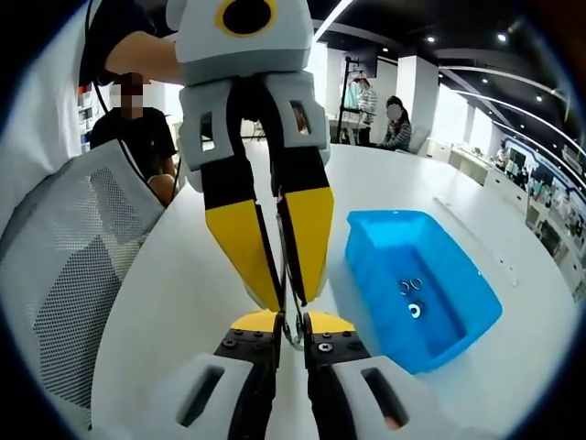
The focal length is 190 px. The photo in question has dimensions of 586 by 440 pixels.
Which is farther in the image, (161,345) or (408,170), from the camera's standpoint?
(408,170)

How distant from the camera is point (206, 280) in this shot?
17.7 centimetres

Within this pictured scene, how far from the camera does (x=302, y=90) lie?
0.301 feet

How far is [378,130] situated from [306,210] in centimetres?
420.0

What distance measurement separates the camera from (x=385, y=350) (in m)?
0.12

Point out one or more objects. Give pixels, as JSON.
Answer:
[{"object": "tweezers", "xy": [285, 274]}]

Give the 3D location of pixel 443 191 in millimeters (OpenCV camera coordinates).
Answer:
(427, -94, 428)

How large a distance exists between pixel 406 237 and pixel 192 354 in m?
0.27

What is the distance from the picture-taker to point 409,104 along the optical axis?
279.7 centimetres

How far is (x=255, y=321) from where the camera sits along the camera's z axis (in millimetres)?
90

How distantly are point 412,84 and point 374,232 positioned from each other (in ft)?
13.86

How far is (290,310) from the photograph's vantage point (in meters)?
0.16

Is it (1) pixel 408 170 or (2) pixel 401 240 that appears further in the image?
(1) pixel 408 170

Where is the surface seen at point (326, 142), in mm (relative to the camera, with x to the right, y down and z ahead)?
(16, -40, 87)

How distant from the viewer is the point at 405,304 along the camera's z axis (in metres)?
0.11

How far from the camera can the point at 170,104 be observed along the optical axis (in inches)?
120.37

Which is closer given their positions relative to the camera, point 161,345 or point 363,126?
point 161,345

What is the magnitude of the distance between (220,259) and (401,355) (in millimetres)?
197
